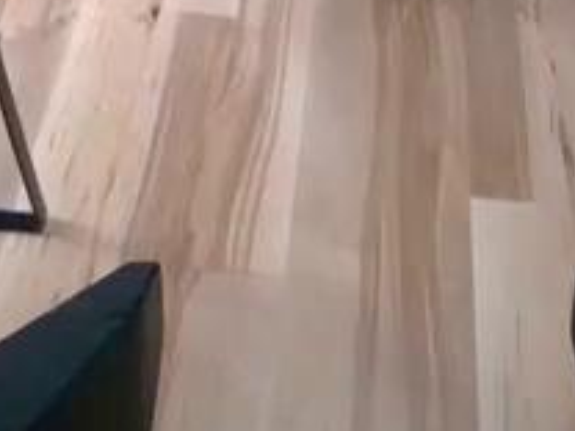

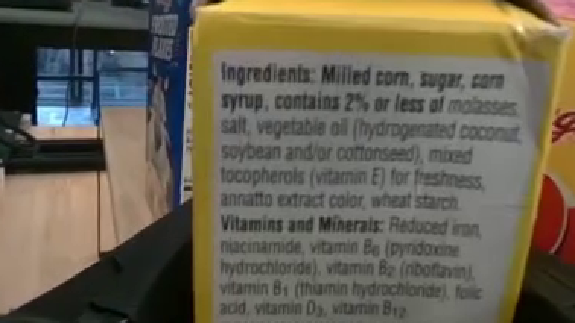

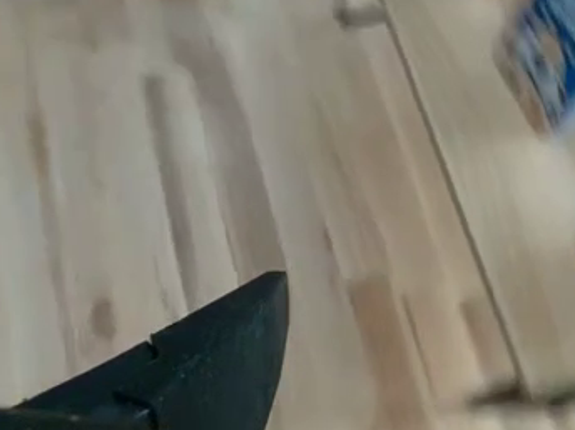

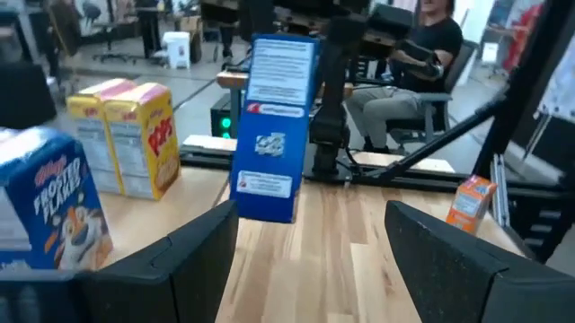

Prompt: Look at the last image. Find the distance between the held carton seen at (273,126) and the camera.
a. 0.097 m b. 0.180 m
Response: b.

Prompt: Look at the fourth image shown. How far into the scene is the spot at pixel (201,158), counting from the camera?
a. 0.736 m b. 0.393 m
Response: a.

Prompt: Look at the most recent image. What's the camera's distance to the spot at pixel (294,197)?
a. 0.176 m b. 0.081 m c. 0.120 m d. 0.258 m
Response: a.

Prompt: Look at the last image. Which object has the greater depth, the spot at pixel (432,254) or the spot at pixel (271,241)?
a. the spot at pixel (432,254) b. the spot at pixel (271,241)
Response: b.

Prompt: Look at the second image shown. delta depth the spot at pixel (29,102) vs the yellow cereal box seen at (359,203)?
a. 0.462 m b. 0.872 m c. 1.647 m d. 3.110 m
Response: b.

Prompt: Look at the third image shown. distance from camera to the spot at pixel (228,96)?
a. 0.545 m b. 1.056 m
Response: a.

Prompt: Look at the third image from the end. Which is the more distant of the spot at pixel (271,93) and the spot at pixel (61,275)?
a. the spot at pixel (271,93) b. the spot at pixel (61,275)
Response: b.

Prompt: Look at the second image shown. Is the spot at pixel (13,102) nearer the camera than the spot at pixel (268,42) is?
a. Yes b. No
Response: b.

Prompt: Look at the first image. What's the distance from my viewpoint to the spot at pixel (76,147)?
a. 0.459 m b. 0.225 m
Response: a.

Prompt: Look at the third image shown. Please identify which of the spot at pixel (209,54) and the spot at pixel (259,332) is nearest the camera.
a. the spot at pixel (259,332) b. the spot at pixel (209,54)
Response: a.

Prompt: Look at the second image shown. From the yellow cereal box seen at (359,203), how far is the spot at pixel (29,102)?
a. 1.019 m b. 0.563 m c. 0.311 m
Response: a.

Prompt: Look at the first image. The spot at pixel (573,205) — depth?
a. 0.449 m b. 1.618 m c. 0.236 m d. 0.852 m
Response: a.

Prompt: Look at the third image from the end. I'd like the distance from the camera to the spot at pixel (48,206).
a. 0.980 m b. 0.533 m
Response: b.

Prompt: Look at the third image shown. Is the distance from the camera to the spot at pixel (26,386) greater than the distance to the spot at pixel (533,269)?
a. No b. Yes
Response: b.

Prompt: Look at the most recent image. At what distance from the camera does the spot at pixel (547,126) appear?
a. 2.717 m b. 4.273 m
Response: a.

